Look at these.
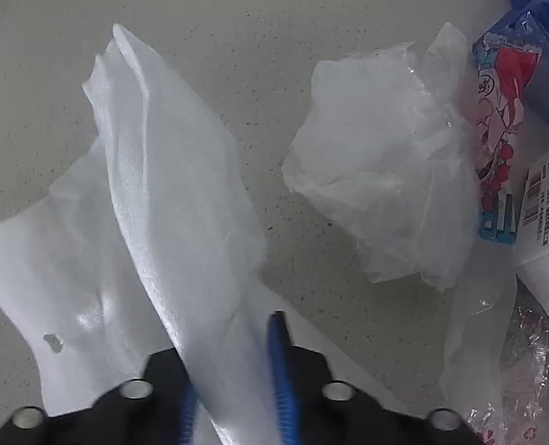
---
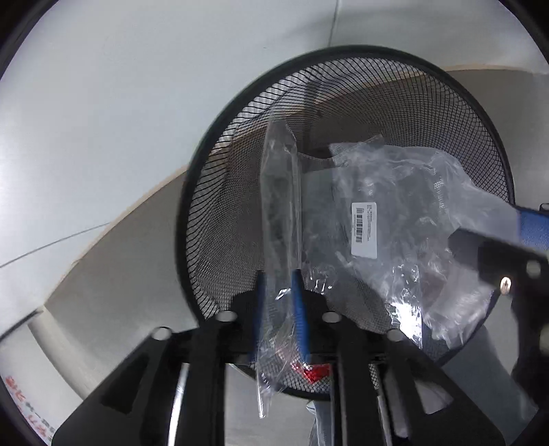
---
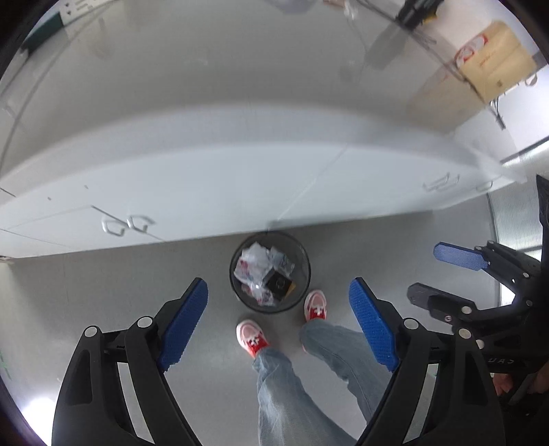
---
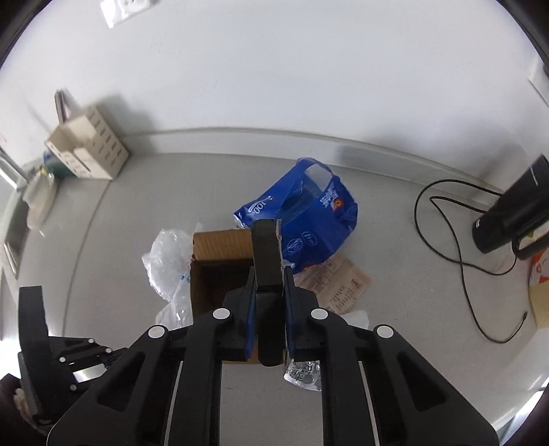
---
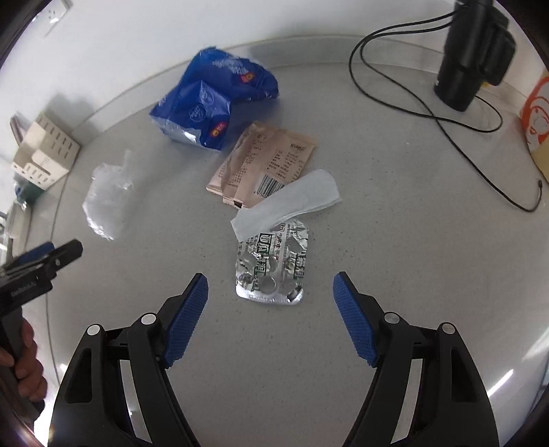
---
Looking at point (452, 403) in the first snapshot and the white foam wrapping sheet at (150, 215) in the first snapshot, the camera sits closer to the white foam wrapping sheet at (150, 215) in the first snapshot.
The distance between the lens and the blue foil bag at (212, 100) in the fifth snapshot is 159 mm.
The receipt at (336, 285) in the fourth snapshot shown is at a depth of 232 mm.
